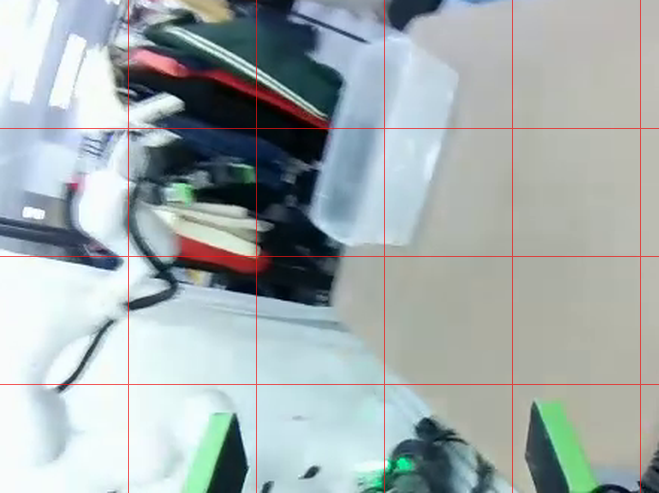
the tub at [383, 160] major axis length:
31 centimetres
